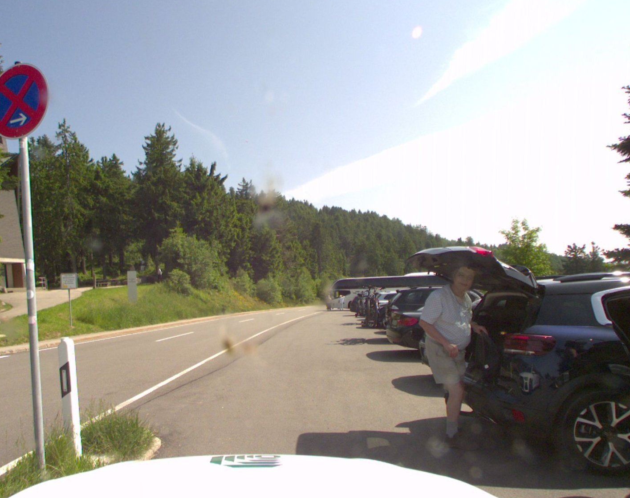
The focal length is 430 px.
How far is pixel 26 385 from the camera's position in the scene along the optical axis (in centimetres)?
684

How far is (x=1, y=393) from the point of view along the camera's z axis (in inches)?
246

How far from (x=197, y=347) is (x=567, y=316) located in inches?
405

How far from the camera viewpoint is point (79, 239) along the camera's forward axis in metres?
52.5

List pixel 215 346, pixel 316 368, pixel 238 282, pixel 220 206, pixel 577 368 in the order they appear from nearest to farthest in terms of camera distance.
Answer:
1. pixel 577 368
2. pixel 316 368
3. pixel 215 346
4. pixel 220 206
5. pixel 238 282

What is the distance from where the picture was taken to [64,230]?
179 feet

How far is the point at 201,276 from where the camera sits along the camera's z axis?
153ft

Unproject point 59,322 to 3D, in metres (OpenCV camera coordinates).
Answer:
(-13.07, 3.62, 19.87)

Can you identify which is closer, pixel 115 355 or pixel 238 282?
pixel 115 355

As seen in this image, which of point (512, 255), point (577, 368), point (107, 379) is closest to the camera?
point (577, 368)

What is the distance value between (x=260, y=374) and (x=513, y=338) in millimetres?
4859

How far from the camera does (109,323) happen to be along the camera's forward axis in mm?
22619

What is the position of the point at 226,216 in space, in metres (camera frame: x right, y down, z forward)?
(-11.54, -4.07, 53.96)

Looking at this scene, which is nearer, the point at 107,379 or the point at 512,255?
the point at 107,379

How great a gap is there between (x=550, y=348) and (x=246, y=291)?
2472 inches

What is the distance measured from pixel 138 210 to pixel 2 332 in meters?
42.9

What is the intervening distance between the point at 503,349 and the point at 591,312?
79 cm

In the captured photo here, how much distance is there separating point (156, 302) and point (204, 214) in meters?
23.6

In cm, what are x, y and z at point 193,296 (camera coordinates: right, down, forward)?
(-1204, 457, 4057)

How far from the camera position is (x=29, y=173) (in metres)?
3.12

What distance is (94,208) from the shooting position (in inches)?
2281

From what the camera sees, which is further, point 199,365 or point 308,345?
point 308,345

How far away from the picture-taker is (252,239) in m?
78.0
